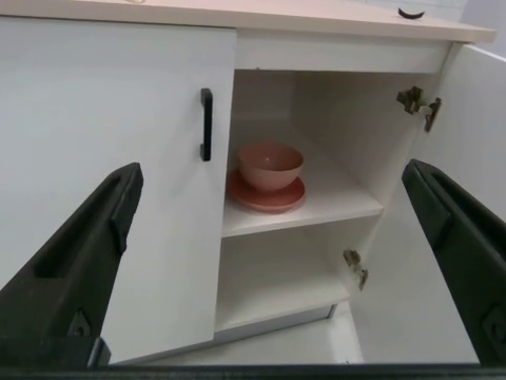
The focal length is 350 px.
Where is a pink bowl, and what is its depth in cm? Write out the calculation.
Location: (269, 175)
Opposite edges: (239, 166), (302, 166)
Size in the image = 302 - 239 = 63 px
Actual size ≈ 13.6 cm
Depth = focal length × actual size / size in the image = 350 × 13.6 / 63 = 75.6 cm
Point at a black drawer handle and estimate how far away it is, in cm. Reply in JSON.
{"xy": [206, 94], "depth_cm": 44.8}
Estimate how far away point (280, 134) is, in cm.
100.6
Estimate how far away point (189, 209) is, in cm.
55.8
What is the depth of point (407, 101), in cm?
65.8
